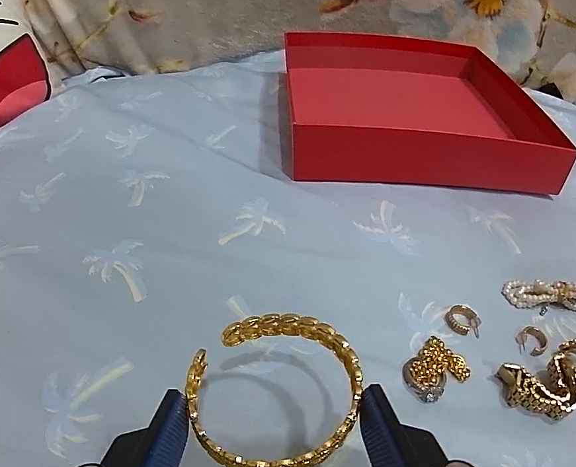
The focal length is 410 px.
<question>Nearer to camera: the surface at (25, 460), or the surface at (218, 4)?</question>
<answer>surface at (25, 460)</answer>
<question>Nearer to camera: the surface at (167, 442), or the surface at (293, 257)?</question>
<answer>surface at (167, 442)</answer>
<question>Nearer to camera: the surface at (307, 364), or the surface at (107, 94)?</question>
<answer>surface at (307, 364)</answer>
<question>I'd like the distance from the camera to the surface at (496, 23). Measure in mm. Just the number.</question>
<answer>462</answer>
